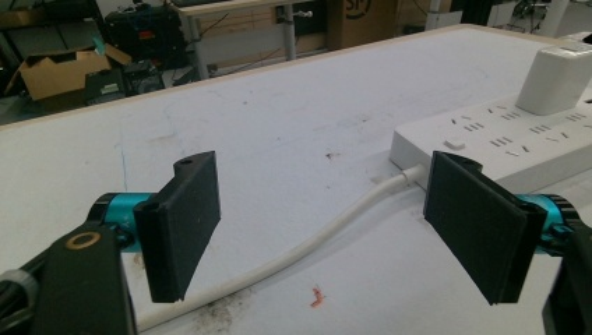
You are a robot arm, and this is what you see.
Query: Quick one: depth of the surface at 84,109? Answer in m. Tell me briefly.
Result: It's roughly 0.398 meters from the lens.
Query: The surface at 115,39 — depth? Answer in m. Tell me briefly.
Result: The depth is 2.305 meters.
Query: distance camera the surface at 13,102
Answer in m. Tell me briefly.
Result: The surface at 13,102 sits about 2.277 meters away.
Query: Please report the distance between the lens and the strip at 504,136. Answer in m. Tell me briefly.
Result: 0.233 meters or so.
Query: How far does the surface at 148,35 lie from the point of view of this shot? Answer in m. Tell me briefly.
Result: Somewhere near 2.367 meters.
